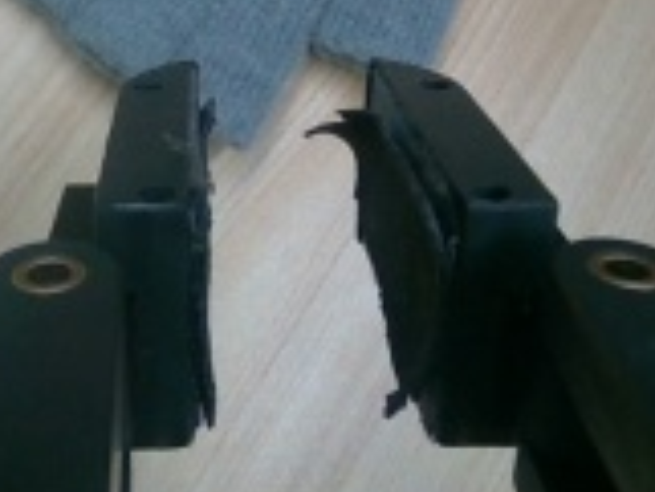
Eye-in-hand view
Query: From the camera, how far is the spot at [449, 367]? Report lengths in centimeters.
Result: 8.6 cm
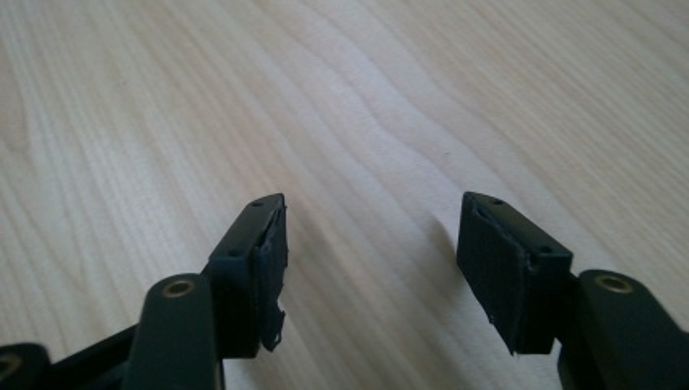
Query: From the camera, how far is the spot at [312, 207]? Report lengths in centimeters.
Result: 11.4 cm
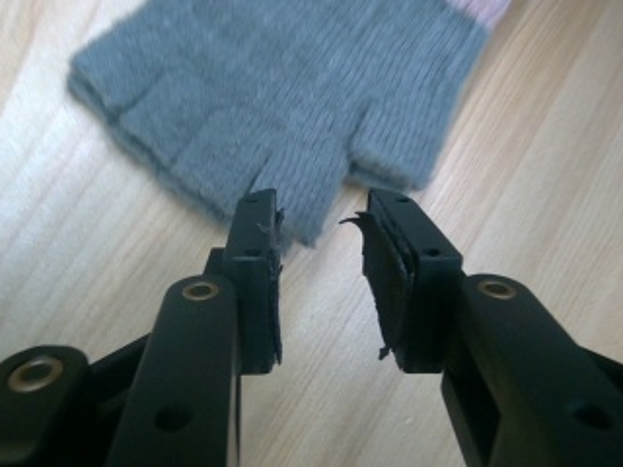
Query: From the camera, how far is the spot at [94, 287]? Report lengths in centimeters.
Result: 13.0 cm
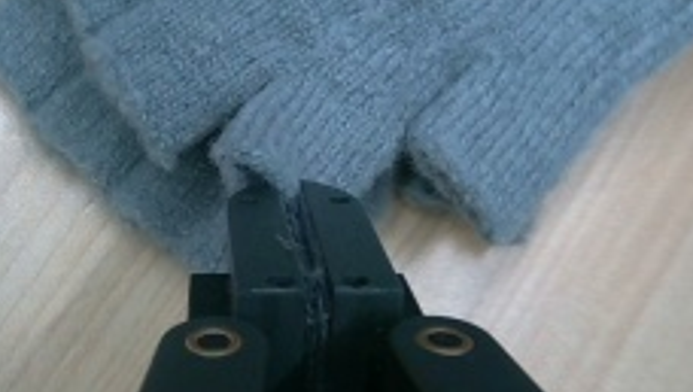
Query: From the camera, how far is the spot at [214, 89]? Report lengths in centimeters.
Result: 11.1 cm
